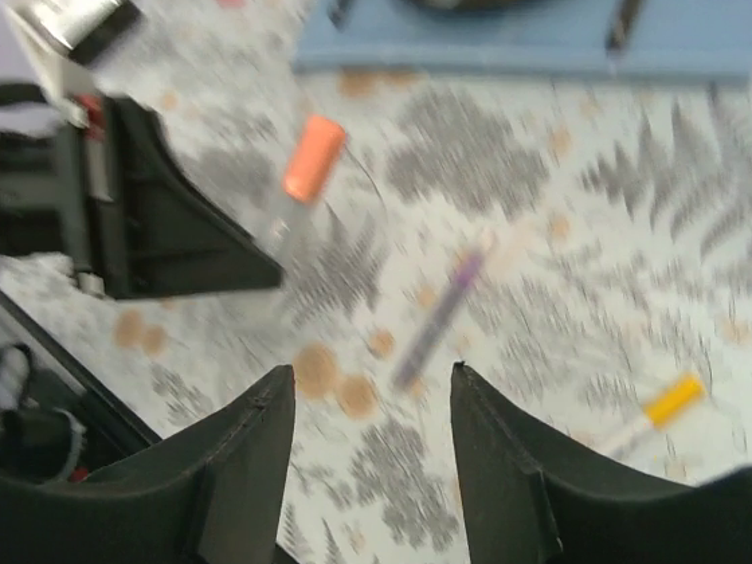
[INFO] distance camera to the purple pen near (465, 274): 339 mm
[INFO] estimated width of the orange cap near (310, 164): 21 mm
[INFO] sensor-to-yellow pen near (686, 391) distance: 268 mm
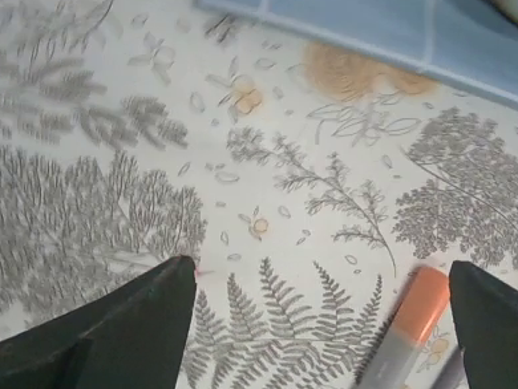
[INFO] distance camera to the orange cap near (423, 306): 307 mm
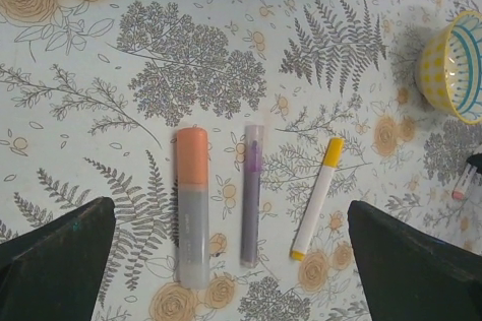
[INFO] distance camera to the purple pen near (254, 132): 330 mm
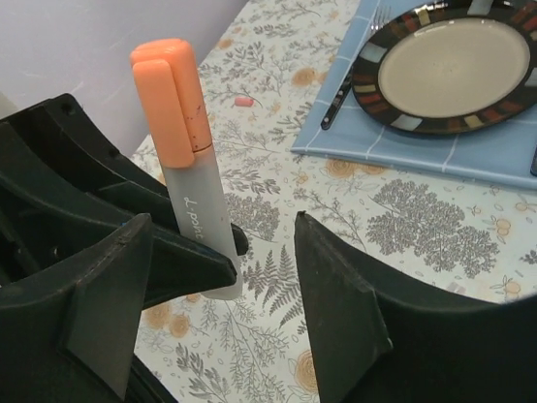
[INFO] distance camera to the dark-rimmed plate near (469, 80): 438 mm
